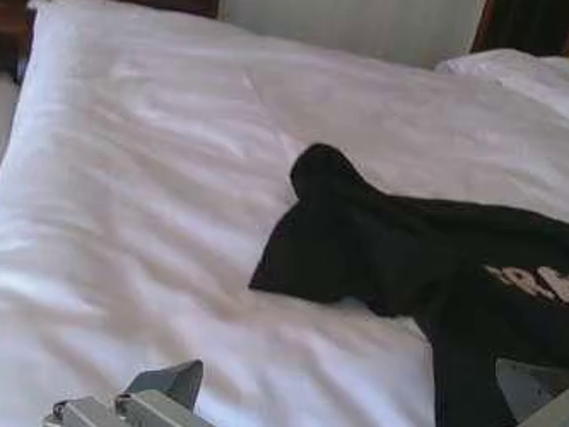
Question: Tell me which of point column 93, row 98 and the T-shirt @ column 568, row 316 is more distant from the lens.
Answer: Point column 93, row 98

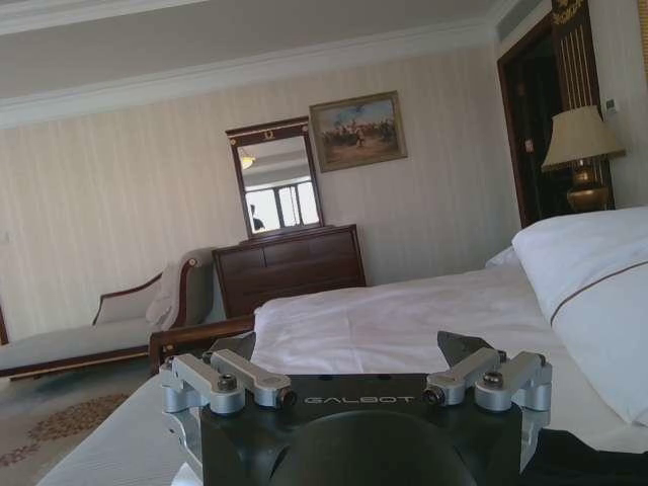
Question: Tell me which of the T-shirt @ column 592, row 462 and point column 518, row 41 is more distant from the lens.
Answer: Point column 518, row 41

